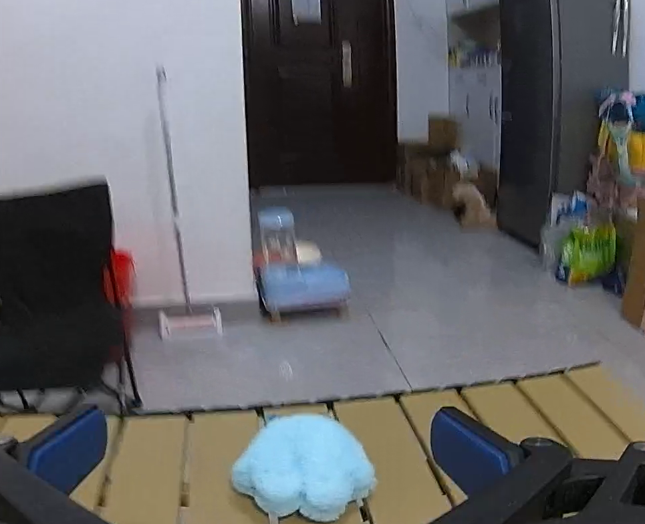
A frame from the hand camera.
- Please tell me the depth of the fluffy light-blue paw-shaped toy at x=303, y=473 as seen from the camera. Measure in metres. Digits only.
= 0.3
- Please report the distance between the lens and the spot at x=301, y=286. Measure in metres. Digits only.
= 1.7
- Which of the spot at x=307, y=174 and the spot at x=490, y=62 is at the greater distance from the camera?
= spot at x=307, y=174
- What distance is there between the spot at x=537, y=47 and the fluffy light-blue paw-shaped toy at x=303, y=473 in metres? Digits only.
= 2.5
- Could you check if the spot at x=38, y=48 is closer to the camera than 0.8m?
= No.
